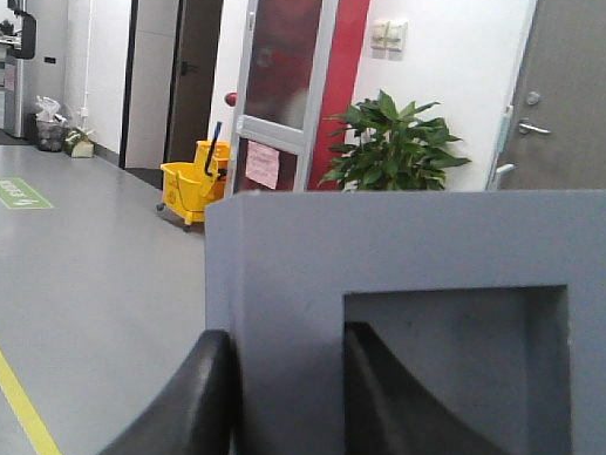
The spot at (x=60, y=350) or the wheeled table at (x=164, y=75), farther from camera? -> I don't see a wheeled table.
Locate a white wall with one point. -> (x=469, y=35)
